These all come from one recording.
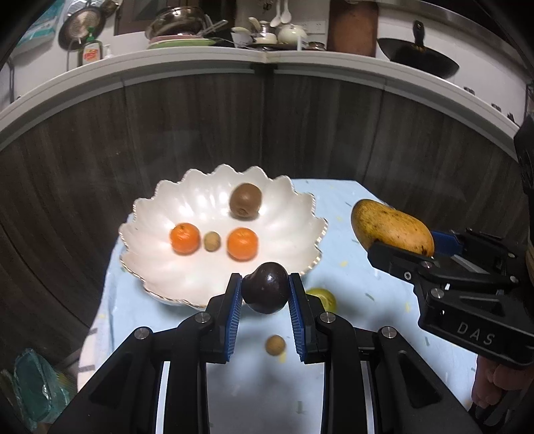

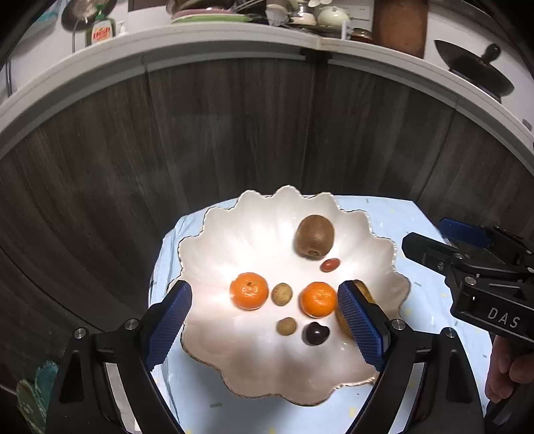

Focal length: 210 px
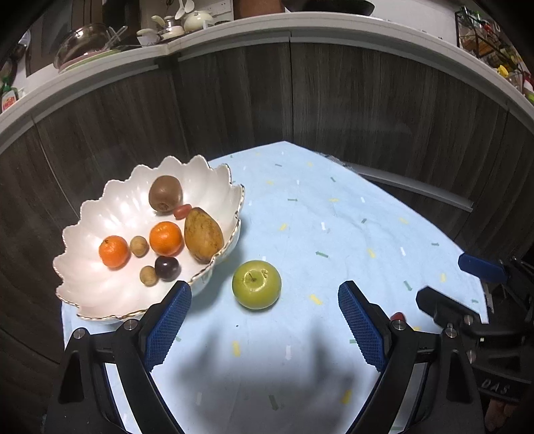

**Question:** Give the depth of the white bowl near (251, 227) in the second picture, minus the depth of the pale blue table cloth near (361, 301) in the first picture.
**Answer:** 0.058 m.

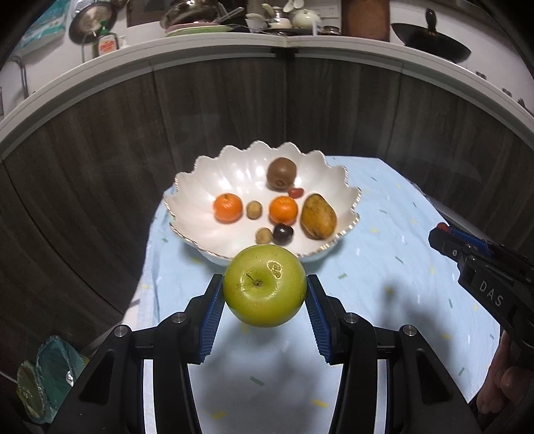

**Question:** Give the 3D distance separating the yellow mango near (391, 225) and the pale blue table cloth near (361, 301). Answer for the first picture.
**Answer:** Approx. 0.163 m.

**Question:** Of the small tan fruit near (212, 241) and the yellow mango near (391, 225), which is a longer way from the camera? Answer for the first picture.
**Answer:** The small tan fruit.

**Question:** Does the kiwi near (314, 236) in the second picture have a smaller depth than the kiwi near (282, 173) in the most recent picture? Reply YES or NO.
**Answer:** YES.

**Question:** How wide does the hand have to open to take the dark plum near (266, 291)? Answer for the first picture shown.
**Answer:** Approx. 0.028 m.

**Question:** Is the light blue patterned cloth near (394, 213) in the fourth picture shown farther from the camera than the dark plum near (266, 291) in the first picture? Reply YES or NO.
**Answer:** YES.

